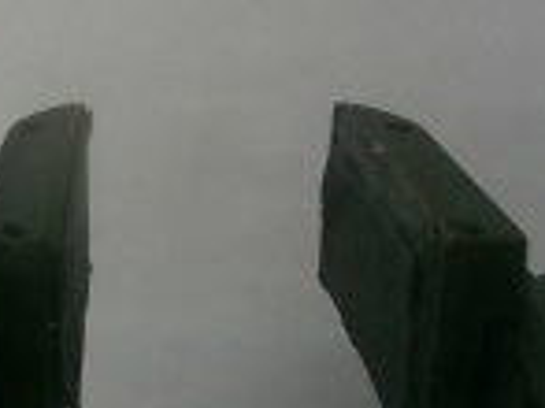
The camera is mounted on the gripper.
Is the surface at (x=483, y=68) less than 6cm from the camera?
no

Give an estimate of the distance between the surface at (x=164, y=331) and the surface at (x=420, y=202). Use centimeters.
7.3cm

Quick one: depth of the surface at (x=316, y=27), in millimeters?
164mm

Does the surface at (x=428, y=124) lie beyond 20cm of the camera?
no

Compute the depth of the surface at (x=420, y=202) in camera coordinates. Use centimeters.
8.0cm

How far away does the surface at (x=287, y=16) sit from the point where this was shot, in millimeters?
166mm

